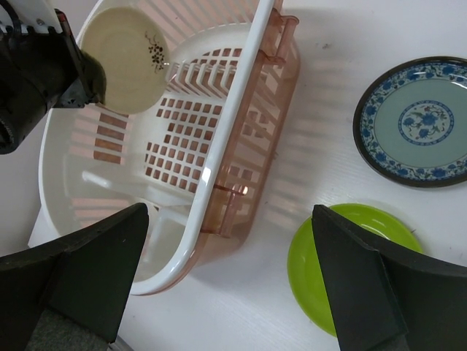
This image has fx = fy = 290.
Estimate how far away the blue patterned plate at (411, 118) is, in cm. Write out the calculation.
Real span ≈ 14.6 cm
Edges: (410, 61), (410, 185)
Apparent span = 185 - 61 = 124 px
Depth = focal length × real span / apparent span = 290 × 14.6 / 124 = 34.1 cm
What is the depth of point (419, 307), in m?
0.060
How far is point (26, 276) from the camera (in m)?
0.066
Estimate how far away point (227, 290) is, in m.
0.409
